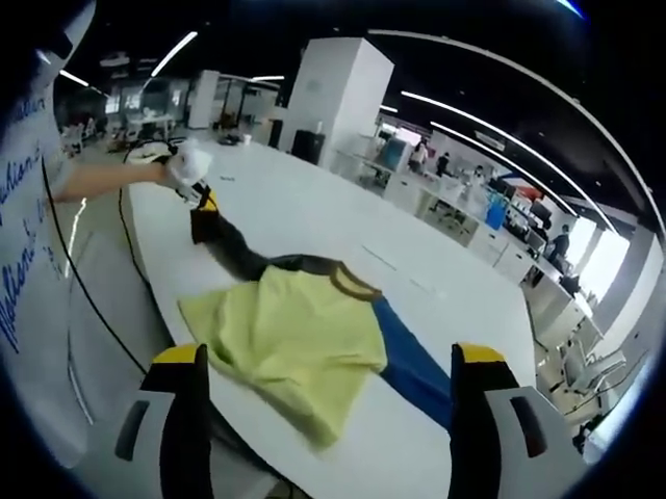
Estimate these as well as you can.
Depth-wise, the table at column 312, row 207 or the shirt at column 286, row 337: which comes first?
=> shirt
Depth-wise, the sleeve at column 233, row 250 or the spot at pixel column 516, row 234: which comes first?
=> sleeve at column 233, row 250
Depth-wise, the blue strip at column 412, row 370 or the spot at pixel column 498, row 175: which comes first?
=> blue strip at column 412, row 370
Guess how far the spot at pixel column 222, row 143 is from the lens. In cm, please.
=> 141.9
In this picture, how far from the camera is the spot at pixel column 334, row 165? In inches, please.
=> 121.3
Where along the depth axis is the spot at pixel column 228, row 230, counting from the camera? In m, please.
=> 0.508
